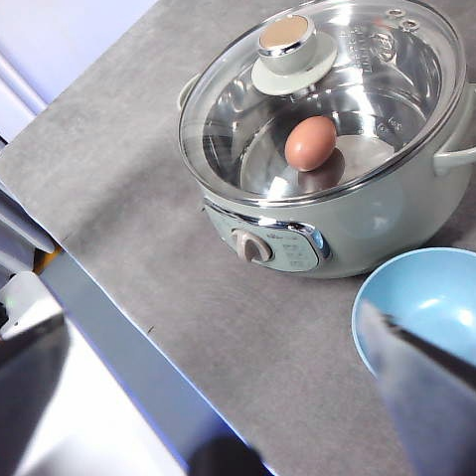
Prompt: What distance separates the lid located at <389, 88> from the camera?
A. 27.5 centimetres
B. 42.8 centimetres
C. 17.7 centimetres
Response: B. 42.8 centimetres

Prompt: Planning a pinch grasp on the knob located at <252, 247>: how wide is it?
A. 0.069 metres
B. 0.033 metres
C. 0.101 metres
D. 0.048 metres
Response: B. 0.033 metres

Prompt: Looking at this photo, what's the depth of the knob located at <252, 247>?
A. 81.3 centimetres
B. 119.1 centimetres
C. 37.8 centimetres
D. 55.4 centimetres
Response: C. 37.8 centimetres

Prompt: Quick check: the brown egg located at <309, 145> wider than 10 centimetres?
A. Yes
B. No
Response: B. No

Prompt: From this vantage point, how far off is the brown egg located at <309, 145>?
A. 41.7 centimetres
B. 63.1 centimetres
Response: A. 41.7 centimetres

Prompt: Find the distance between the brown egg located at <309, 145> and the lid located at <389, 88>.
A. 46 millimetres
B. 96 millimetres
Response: B. 96 millimetres

